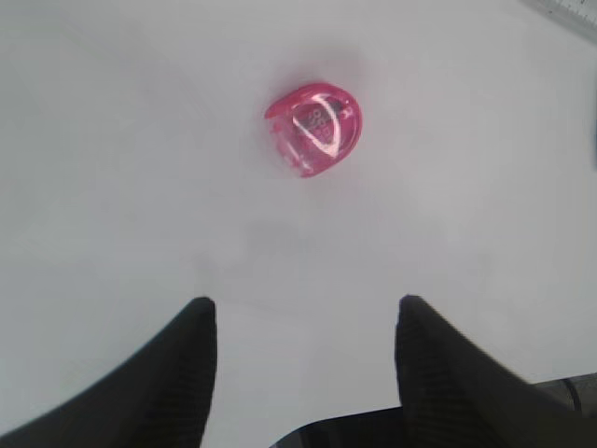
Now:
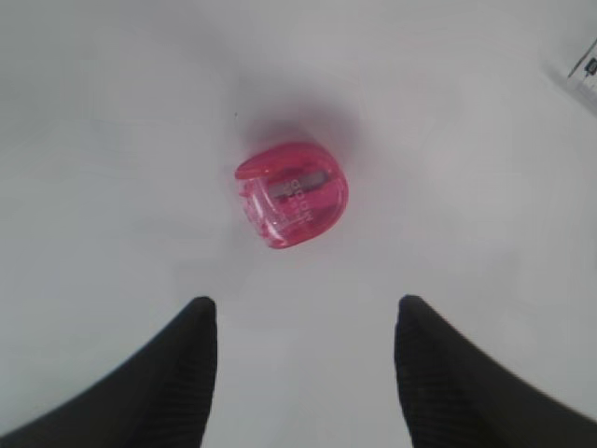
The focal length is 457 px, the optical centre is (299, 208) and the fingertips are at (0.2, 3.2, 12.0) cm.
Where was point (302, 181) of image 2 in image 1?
[323, 112]
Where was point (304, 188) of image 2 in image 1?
[325, 117]
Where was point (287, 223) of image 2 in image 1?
[313, 152]
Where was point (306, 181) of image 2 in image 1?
[326, 112]
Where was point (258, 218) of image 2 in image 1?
[288, 151]
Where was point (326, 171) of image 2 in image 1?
[342, 101]
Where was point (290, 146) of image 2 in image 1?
[308, 85]
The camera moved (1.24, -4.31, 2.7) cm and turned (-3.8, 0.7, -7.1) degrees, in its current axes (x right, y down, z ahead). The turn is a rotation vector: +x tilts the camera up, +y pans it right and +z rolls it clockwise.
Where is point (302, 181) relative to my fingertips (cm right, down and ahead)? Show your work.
Same point in image 1: (323, 112)
Lens distortion: small
Corrected for the turn = (323, 112) rotated by (3.8, -0.7, 7.1) degrees = (332, 83)
Disparity in y = 83 - 181 = -98 px
Pixels from centre = 83 - 208 = -125 px
Depth = (focal length * move down - pixels from centre * move ahead) / disparity = (457 * (-4.31) - (-125) * 2.7) / (-98) = (-1969.67 - (-337.5)) / (-98) = -1632.17 / (-98) = 16.7 cm
Right of the camera = (x - centre x) * depth / focal length = (302 - 299) * 16.7 / 457 = 0.1 cm
Down from the camera = (y - centre y) * depth / focal length = (181 - 208) * 16.7 / 457 = -1.0 cm
Offset = (right, down, depth) - fingertips = (0.1, -1.0, 16.7) - (0.2, 3.2, 12.0) = (-0.1, -4.2, 4.7) cm
Is that point where the fingertips would close? no
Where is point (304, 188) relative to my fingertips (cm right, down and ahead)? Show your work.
Same point in image 1: (325, 117)
Lens distortion: small
Corrected for the turn = (325, 117) rotated by (3.8, -0.7, 7.1) degrees = (333, 89)
Disparity in y = 89 - 188 = -99 px
Pixels from centre = 89 - 208 = -119 px
Depth = (focal length * move down - pixels from centre * move ahead) / disparity = (457 * (-4.31) - (-119) * 2.7) / (-99) = (-1969.67 - (-321.3)) / (-99) = -1648.37 / (-99) = 16.7 cm
Right of the camera = (x - centre x) * depth / focal length = (304 - 299) * 16.7 / 457 = 0.2 cm
Down from the camera = (y - centre y) * depth / focal length = (188 - 208) * 16.7 / 457 = -0.7 cm
Offset = (right, down, depth) - fingertips = (0.2, -0.7, 16.7) - (0.2, 3.2, 12.0) = (0.0, -3.9, 4.7) cm
Is that point where the fingertips would close? no
